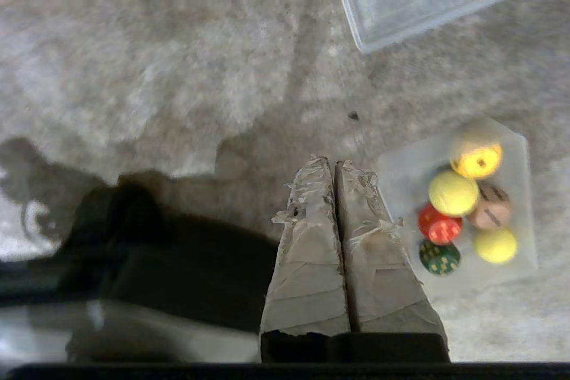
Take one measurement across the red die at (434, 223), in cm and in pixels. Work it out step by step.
True size ~ 6.2 cm
Edge pixels: (419, 216), (457, 235)
Size in pixels = sqrt((457 - 419)**2 + (235 - 216)**2) = 42 px
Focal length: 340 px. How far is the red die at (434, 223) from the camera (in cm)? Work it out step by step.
Distance = focal length * true size / size in pixels = 340 * 6.2 / 42 = 50.2 cm
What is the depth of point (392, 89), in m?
0.439
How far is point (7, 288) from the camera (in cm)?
34.0
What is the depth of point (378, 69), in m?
0.426
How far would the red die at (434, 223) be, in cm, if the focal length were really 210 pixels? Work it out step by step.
Distance = focal length * true size / size in pixels = 210 * 6.2 / 42 = 31.0 cm
